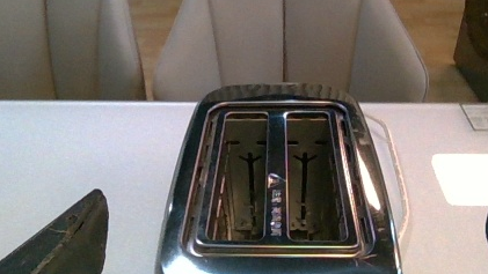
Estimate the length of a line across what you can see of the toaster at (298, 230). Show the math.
Physical size ≈ 14.8 cm
Edge pixels: (161, 230), (394, 230)
Size in pixels = 394 − 161 = 233 px
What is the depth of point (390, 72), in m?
0.840
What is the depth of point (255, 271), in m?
0.265
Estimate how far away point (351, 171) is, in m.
0.341
